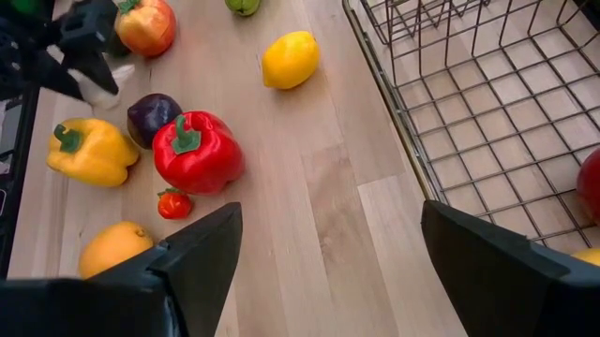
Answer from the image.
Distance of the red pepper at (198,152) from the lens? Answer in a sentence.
The red pepper at (198,152) lies at roughly 0.274m from the camera.
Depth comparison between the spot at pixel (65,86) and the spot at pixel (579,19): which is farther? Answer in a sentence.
Of the spot at pixel (65,86) and the spot at pixel (579,19), the more remote from the camera is the spot at pixel (65,86).
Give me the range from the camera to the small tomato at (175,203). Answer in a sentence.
Looking through the camera, the small tomato at (175,203) is about 0.321m away.
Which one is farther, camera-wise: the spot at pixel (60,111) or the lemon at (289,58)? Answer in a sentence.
Depth comparison of the spot at pixel (60,111) and the lemon at (289,58): the farther is the spot at pixel (60,111).
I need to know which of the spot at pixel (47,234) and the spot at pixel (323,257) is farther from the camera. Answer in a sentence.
Measured from the camera, the farther of the spot at pixel (47,234) and the spot at pixel (323,257) is the spot at pixel (47,234).
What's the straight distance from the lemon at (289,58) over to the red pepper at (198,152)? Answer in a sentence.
The lemon at (289,58) and the red pepper at (198,152) are 0.134m apart.
